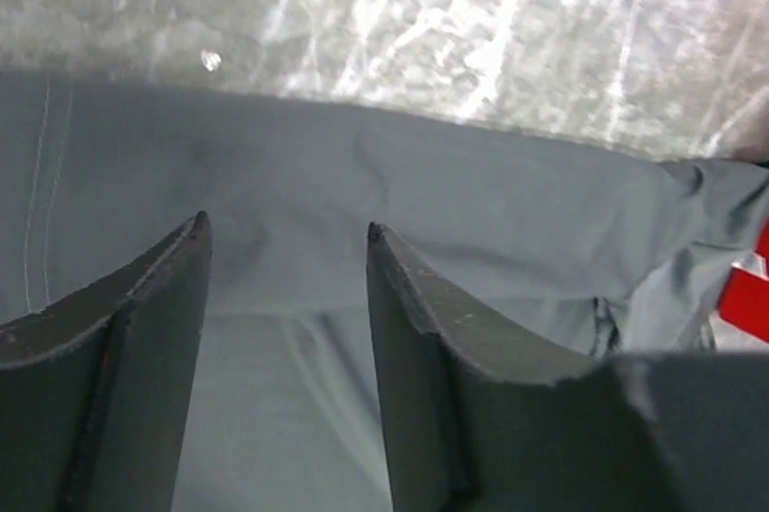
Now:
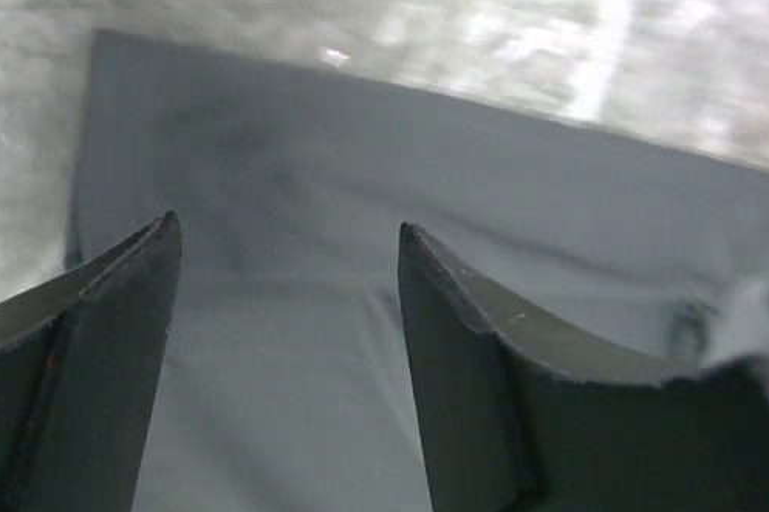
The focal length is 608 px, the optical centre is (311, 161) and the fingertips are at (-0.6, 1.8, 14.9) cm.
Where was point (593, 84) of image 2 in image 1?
[493, 60]
